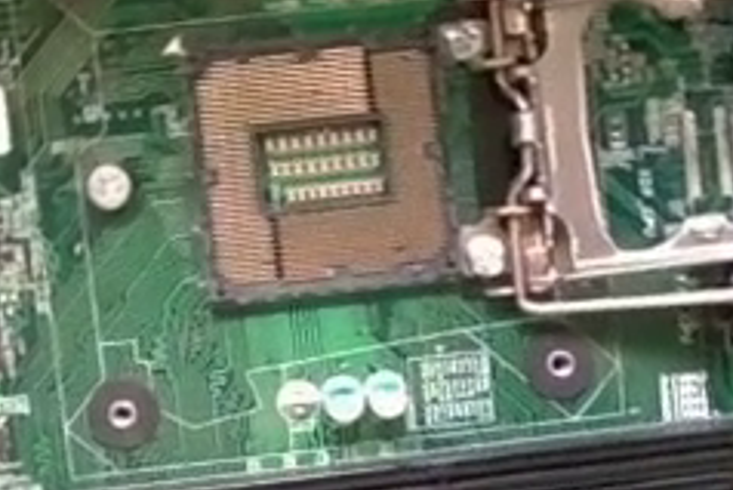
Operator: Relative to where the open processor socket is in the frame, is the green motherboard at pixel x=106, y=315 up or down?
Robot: down
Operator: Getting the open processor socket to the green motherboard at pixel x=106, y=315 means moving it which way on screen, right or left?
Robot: left
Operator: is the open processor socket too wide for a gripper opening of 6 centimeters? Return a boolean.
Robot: False
